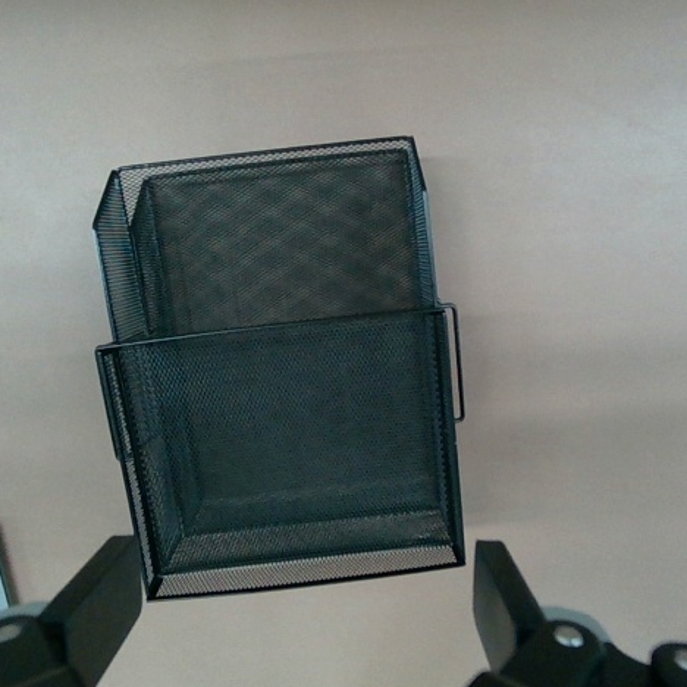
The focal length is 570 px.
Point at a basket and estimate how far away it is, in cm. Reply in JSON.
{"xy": [276, 370], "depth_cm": 55.3}
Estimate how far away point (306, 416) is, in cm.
56.1
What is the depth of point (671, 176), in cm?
53.2
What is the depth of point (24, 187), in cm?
52.5
